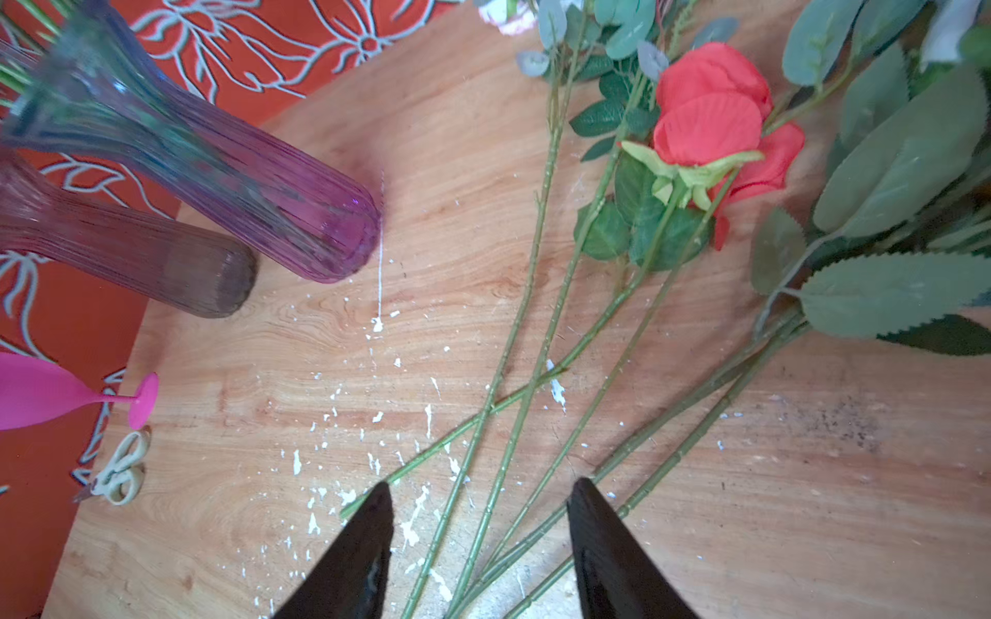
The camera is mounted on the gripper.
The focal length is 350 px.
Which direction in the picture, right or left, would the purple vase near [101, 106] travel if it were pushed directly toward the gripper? Right
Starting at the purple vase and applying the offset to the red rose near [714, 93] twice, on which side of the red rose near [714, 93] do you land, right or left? Right
